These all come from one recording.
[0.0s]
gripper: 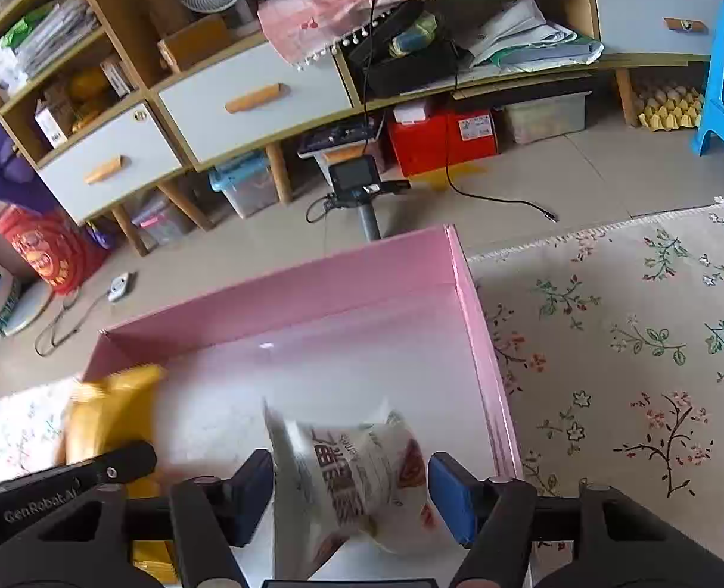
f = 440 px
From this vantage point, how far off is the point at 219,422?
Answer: 24.9 cm
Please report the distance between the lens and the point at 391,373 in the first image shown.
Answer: 23.8 cm
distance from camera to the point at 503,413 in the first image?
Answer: 15.6 cm
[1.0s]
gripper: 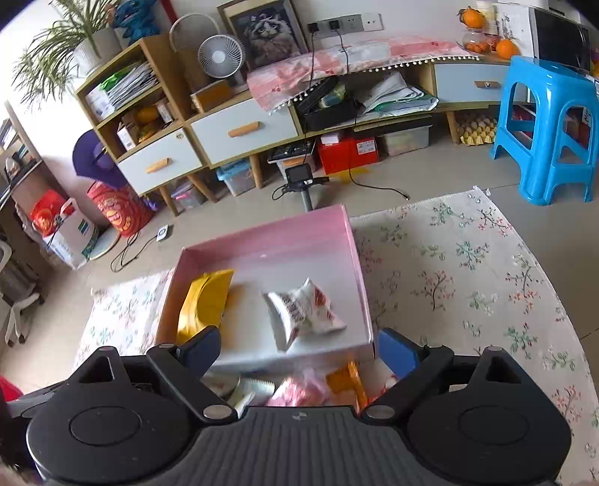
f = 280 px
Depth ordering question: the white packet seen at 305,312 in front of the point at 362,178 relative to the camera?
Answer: yes
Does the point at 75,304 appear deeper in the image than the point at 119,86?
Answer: yes
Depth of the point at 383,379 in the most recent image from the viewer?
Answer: 24.8 cm
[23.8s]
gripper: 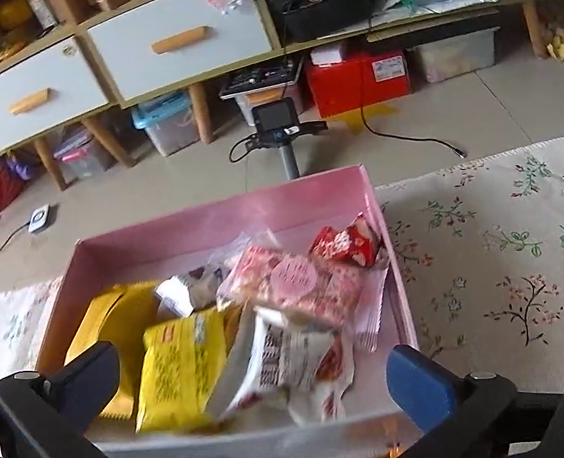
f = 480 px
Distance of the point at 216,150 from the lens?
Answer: 115.3 cm
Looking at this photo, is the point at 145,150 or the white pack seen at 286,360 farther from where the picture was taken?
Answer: the point at 145,150
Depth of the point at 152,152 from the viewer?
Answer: 123.6 cm
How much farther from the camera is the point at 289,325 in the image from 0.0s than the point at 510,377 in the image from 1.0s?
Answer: 21.9 cm
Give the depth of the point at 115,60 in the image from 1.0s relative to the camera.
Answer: 63.4 cm
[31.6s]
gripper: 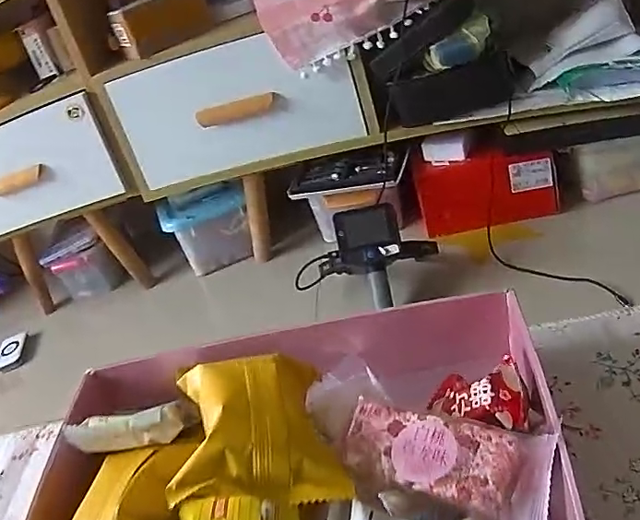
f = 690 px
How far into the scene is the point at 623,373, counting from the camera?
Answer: 34.6 cm
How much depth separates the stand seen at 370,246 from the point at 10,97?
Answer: 16.1 cm
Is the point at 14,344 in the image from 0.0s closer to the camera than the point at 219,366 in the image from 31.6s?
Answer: no
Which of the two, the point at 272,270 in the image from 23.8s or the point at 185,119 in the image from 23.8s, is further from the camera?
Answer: the point at 185,119 in the image from 23.8s
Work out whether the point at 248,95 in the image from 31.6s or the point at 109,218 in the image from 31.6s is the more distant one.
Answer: the point at 109,218 in the image from 31.6s
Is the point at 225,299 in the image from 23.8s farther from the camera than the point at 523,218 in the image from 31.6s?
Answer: no
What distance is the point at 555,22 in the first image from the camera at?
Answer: 79.7 cm
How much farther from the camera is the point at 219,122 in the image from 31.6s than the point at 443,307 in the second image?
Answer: 75.9 cm
